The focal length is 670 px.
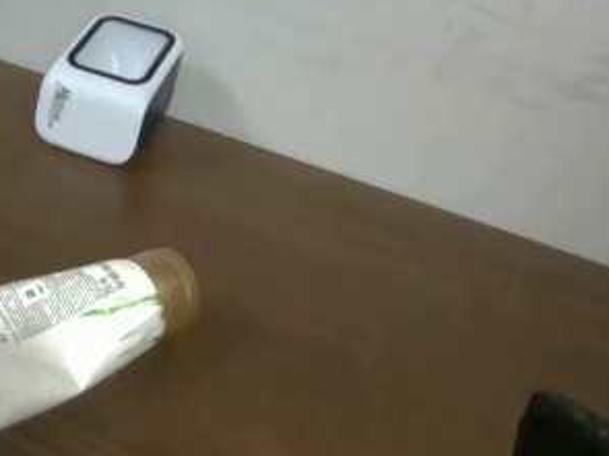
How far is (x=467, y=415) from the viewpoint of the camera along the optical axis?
40.8 centimetres

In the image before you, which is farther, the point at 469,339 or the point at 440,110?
the point at 440,110

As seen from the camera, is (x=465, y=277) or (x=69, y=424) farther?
(x=465, y=277)

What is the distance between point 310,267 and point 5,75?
376 millimetres

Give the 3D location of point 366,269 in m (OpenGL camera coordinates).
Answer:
(0.043, -0.030, -0.515)

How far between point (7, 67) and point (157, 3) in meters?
0.179

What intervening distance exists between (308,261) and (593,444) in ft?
1.351

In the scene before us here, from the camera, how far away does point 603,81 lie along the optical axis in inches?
22.79

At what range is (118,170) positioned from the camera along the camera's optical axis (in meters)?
0.527

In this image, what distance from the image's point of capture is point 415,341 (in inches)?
17.88

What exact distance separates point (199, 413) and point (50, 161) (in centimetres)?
26.5

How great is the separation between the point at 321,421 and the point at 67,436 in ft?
0.434

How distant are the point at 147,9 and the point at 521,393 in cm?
44.3

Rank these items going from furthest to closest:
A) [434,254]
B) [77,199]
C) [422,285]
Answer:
[434,254], [422,285], [77,199]

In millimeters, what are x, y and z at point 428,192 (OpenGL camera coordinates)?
(109, 33, -646)

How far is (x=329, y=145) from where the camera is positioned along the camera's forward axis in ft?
2.105

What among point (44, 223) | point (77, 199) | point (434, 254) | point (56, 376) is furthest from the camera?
point (434, 254)

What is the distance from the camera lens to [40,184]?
473 millimetres

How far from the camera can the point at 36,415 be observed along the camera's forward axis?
11.82 inches

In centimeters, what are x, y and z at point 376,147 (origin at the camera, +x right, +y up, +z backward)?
(6.3, 7.4, -63.4)

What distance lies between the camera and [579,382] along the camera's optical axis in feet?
1.561

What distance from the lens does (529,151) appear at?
61.3 centimetres

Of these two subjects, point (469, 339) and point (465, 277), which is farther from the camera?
point (465, 277)
